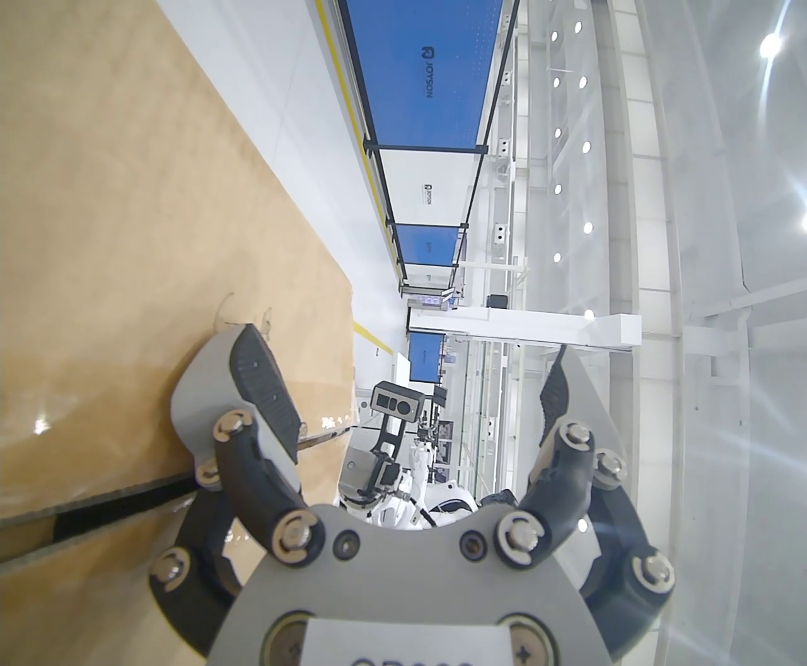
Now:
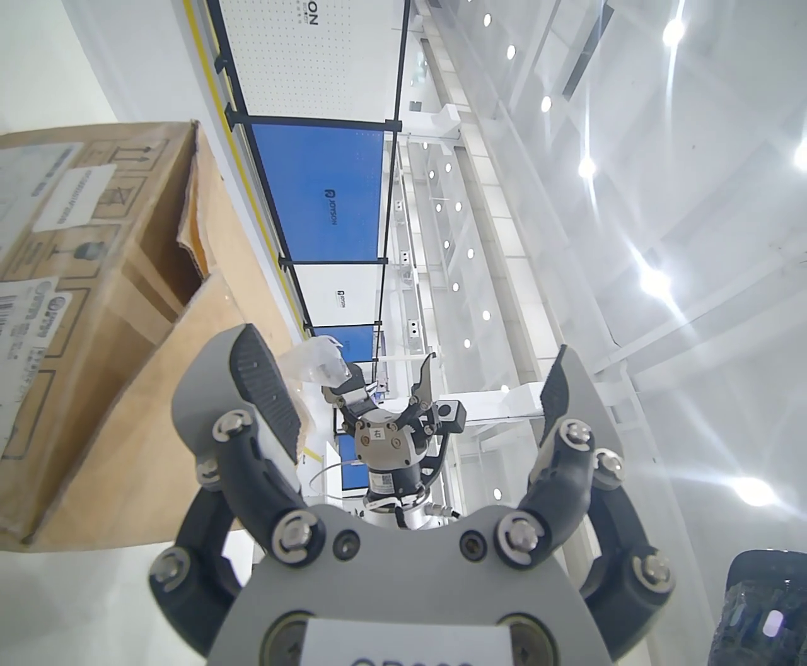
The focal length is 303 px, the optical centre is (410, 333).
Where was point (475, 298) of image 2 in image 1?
[579, 205]
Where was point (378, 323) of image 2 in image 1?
[464, 225]
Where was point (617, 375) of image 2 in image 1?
[733, 323]
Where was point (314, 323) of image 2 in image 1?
[396, 219]
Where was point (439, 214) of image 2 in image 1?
[556, 91]
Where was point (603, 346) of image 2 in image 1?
[728, 286]
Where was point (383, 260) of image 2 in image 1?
[482, 148]
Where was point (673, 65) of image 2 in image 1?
out of view
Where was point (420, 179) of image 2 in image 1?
[539, 42]
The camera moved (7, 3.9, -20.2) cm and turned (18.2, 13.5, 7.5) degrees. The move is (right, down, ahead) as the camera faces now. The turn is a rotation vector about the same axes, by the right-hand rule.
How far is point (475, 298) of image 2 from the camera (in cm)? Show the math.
Match in image 1: (579, 205)
Lens distortion: small
Without the rotation = (579, 205) rotated by (-18.2, -13.5, -7.5) degrees = (476, 301)
Parallax in y = 301 - 298 = 3 px, too small to triangulate
Depth by eye ≈ 743.7 cm
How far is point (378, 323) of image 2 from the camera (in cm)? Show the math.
Match in image 1: (464, 225)
Lens distortion: small
Without the rotation = (464, 225) rotated by (-18.2, -13.5, -7.5) degrees = (383, 325)
Parallax in x = 383 - 378 = 5 px, too small to triangulate
Depth by eye ≈ 459.3 cm
